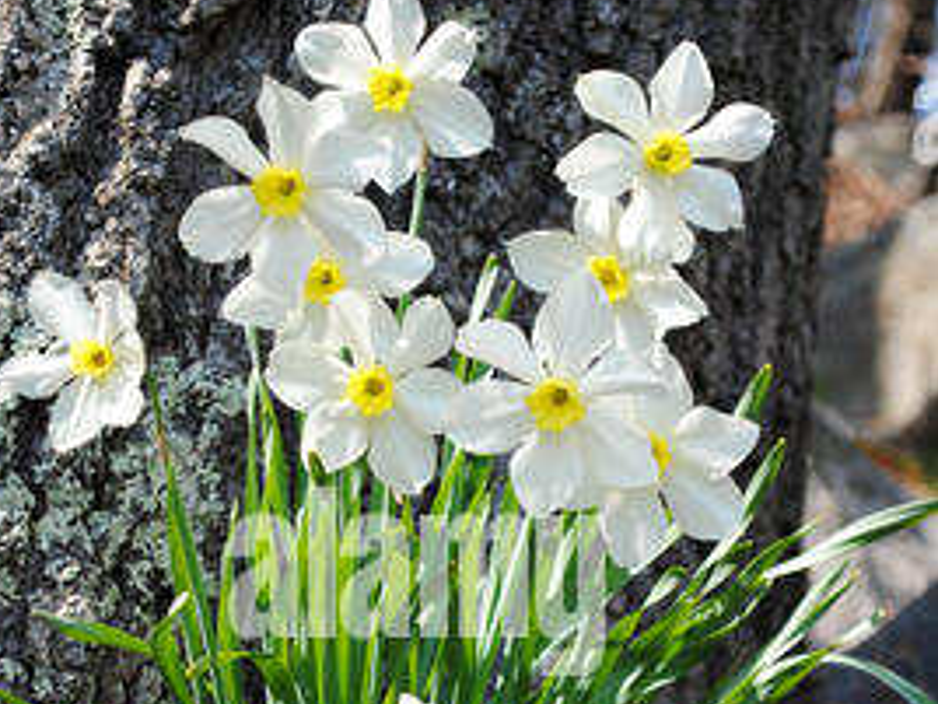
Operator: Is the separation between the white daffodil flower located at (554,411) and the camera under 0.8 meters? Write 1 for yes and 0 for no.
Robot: 1
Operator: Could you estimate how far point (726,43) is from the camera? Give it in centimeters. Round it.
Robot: Around 92 centimeters.
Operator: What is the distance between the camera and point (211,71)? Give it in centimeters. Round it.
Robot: Around 82 centimeters.
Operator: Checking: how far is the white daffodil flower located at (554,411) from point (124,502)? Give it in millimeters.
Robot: Around 211 millimeters.
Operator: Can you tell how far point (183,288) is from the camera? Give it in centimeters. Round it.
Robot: Around 81 centimeters.
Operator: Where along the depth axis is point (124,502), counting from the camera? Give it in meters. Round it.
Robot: Around 0.79 meters.
